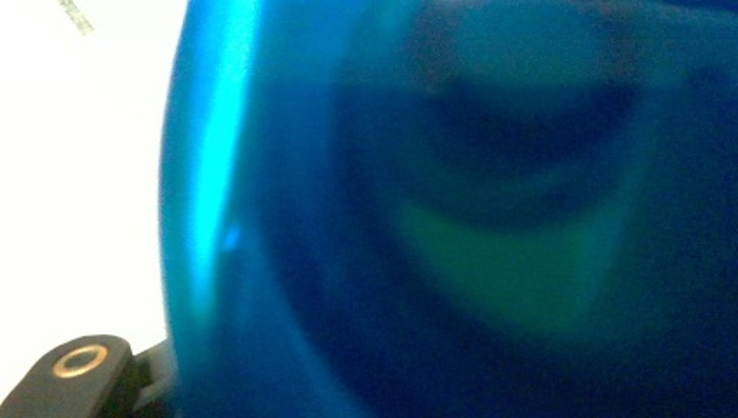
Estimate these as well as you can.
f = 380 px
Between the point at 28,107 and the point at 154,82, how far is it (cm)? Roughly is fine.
9 cm
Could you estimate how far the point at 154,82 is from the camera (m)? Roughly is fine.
0.28 m
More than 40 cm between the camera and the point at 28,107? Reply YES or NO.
NO
